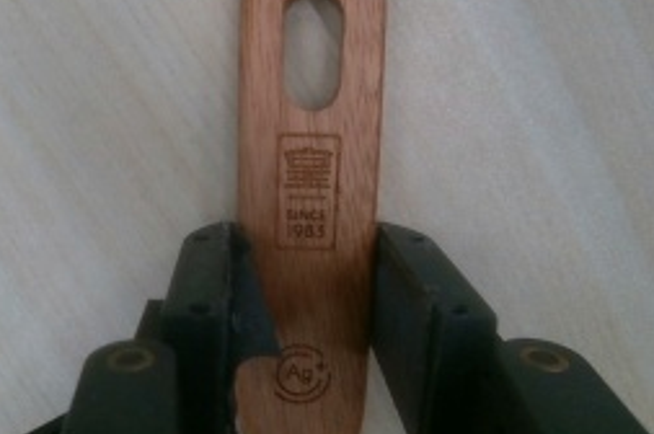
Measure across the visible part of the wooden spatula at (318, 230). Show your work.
True span ≈ 2.1 cm
Edge pixels: (243, 228), (372, 232)
Span in pixels = sqrt((372 - 243)^2 + (232 - 228)^2) = 129 px
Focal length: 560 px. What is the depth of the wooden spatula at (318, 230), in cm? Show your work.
Distance = focal length * true span / span in pixels = 560 * 2.1 / 129 = 9.1 cm
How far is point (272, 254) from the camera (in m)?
0.09
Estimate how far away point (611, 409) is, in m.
0.06
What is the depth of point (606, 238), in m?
0.12
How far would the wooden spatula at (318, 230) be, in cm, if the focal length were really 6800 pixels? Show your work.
Distance = focal length * true span / span in pixels = 6800 * 2.1 / 129 = 110.7 cm
